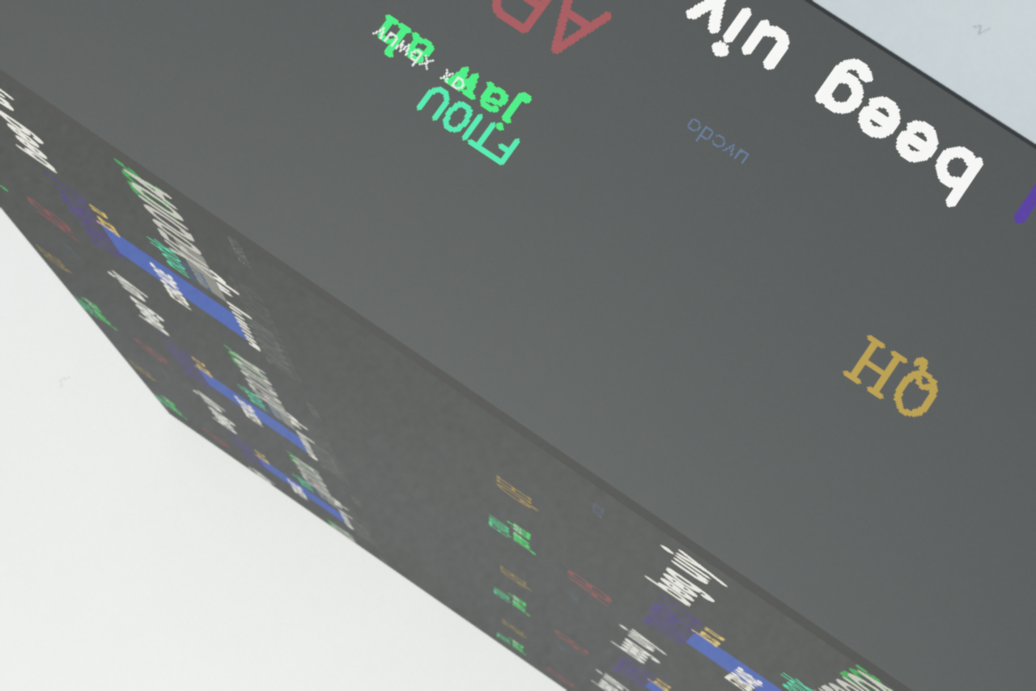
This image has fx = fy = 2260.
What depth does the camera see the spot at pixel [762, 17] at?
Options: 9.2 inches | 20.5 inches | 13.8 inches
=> 9.2 inches
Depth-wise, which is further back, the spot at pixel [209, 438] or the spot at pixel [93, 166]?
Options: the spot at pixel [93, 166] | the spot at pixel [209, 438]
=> the spot at pixel [209, 438]
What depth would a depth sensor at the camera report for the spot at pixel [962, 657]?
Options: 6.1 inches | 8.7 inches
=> 8.7 inches
